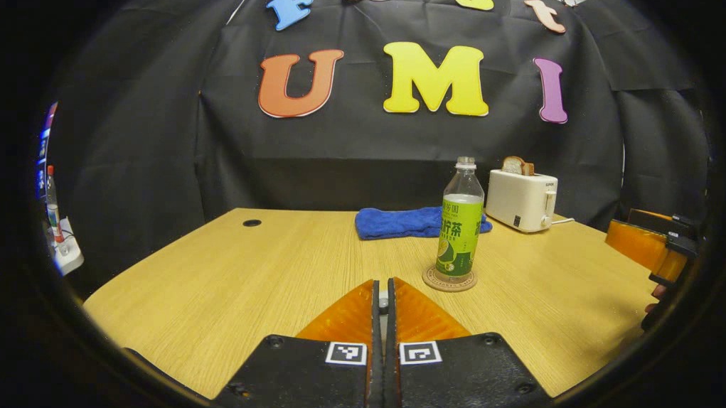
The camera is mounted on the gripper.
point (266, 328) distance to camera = 0.216 m
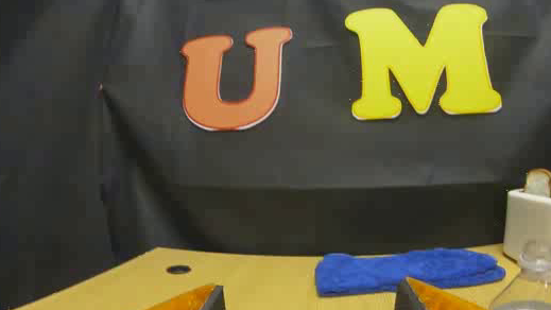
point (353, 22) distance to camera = 0.759 m
